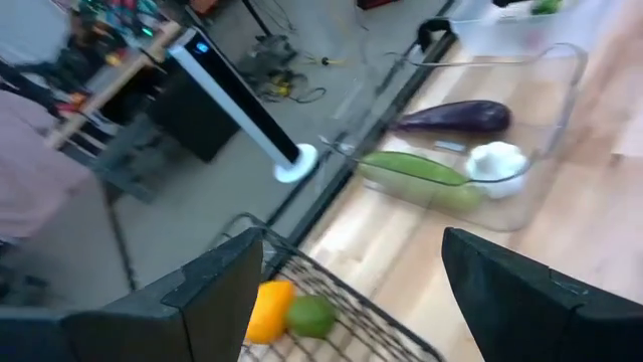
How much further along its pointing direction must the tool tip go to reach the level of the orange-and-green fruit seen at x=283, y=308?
205 mm
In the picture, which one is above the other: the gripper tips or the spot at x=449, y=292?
the gripper tips
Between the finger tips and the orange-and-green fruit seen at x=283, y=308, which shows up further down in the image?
the orange-and-green fruit seen at x=283, y=308
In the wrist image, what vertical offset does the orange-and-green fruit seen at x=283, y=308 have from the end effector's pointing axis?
down: 206 mm
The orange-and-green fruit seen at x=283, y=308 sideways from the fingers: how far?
left: 57 mm
